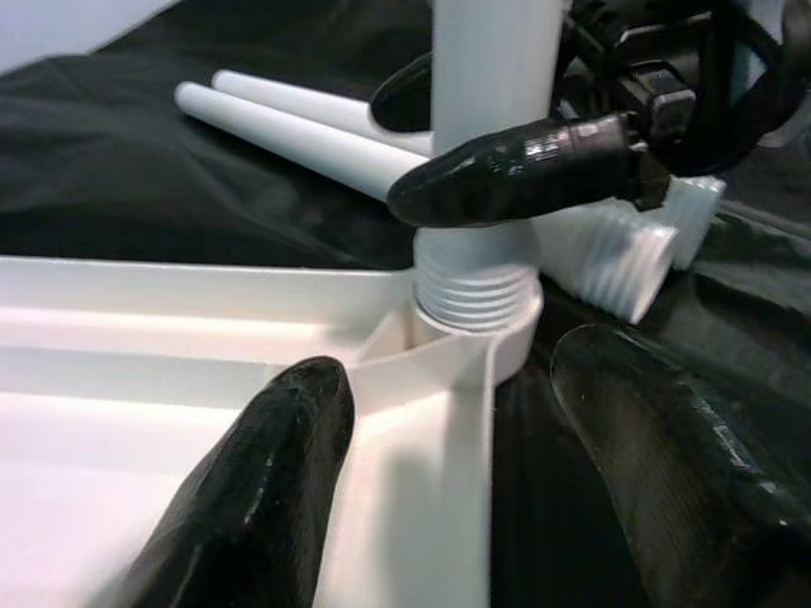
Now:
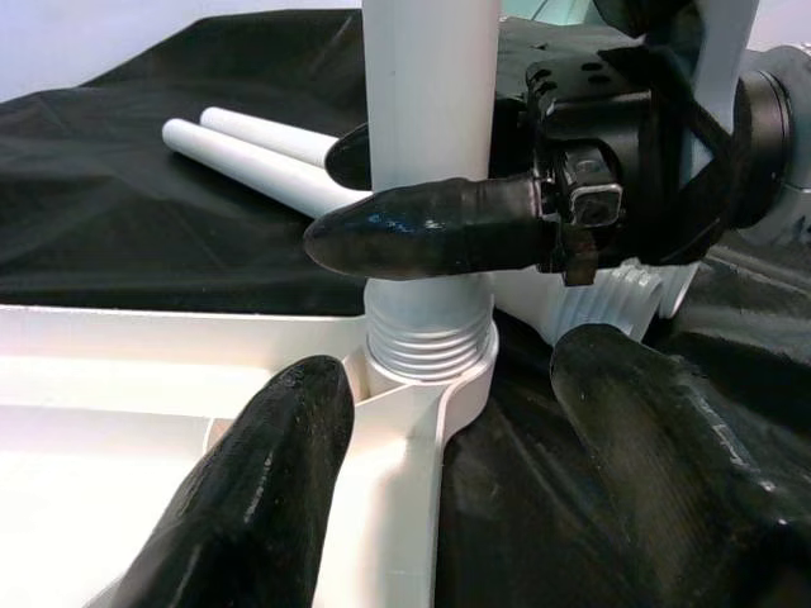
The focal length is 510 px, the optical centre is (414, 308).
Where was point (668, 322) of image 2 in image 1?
[683, 273]
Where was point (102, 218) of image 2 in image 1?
[123, 179]
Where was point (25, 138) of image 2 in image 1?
[39, 102]
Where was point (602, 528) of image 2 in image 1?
hidden
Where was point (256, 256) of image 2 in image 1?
[277, 214]
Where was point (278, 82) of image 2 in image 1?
[287, 46]
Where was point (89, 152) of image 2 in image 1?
[104, 116]
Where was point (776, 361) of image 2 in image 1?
[785, 309]
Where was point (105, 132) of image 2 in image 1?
[118, 96]
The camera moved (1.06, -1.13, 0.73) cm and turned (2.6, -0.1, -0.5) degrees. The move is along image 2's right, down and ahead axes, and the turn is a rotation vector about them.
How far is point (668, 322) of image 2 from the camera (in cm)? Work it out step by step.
Match in image 1: (683, 273)
Lens distortion: small
Corrected for the turn = (683, 273) rotated by (-2.6, 0.1, 0.5) degrees = (684, 299)
Shift in y = 299 - 322 = -23 px
Pixels from centre = 299 - 308 = -9 px
Depth = (focal length * move down - pixels from centre * move ahead) / shift = (510 * (-1.13) - (-9) * 0.73) / (-23) = (-576.3 - (-6.57)) / (-23) = -569.73 / (-23) = 24.8 cm
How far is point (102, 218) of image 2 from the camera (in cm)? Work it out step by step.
Match in image 1: (123, 179)
Lens distortion: small
Corrected for the turn = (123, 179) rotated by (-2.6, 0.1, 0.5) degrees = (128, 201)
Shift in x = 128 - 102 = 26 px
Pixels from centre = 128 - 414 = -286 px
Depth = (focal length * move right - pixels from centre * move ahead) / shift = (510 * 1.06 - (-286) * 0.73) / 26 = (540.6 - (-208.78)) / 26 = 749.38 / 26 = 28.8 cm
